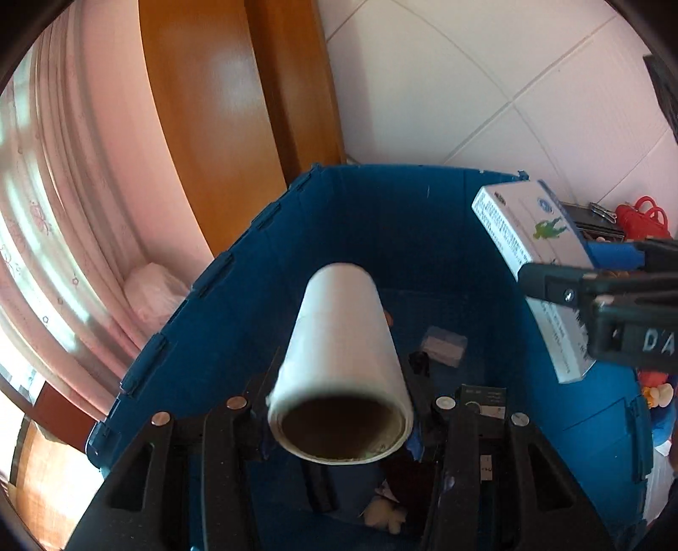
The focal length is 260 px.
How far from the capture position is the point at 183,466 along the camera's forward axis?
54 millimetres

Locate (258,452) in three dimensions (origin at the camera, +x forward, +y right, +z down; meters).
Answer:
(0.061, -0.023, 0.049)

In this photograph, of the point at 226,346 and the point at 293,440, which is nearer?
the point at 293,440

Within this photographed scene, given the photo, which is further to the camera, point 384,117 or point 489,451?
point 384,117

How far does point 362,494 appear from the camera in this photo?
28.7 centimetres

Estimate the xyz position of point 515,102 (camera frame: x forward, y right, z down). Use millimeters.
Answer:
(406, 434, -439)

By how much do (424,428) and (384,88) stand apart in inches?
25.71

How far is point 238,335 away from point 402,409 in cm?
24.8

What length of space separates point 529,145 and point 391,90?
0.380m

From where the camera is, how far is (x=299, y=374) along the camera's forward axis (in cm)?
7.8

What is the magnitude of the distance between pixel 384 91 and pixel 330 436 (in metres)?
0.654

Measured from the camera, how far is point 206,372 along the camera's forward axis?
9.07 inches

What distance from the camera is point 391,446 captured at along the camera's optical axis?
0.254ft

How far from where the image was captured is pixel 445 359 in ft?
1.432

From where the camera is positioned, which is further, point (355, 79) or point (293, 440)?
point (355, 79)

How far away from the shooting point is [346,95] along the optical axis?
0.509 m

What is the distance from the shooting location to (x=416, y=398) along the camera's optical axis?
79 mm
